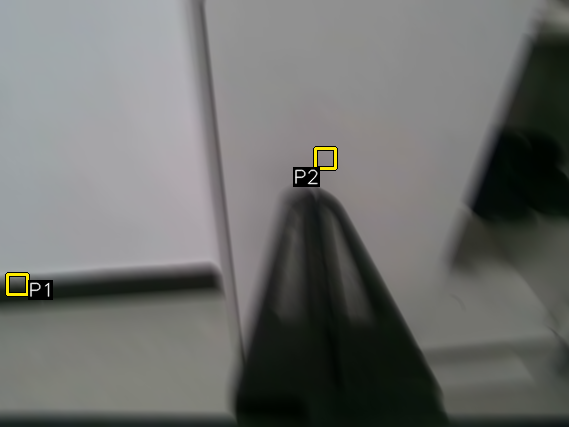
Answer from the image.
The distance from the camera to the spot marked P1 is 67.6 cm.
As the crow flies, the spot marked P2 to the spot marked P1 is 65.4 cm.
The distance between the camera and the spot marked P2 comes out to 29.5 cm.
